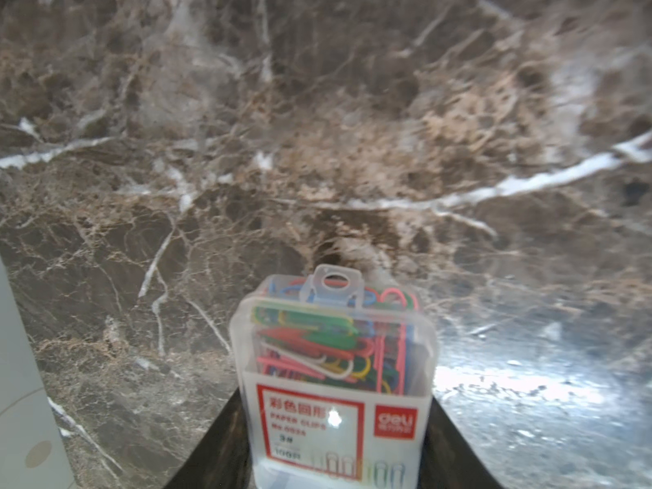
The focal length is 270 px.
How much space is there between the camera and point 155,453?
0.588 feet

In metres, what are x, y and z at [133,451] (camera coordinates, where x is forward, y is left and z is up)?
(0.183, 0.127, -0.128)

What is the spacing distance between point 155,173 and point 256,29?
75 millimetres

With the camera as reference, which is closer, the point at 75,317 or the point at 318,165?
the point at 318,165

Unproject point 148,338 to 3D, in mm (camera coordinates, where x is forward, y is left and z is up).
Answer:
(156, 100, -49)

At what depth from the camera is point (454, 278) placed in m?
0.11

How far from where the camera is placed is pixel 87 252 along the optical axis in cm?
14.9

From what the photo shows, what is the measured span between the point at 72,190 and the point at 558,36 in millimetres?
216

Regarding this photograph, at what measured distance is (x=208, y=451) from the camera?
6.6cm

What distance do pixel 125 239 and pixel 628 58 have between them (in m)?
0.21

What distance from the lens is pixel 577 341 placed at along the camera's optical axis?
0.11 m

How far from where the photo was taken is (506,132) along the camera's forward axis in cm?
9.8

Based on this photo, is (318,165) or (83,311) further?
(83,311)

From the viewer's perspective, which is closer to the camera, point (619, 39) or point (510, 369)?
point (619, 39)

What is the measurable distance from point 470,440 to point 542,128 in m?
0.13

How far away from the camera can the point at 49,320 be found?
16.8 cm

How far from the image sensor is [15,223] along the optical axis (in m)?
0.15
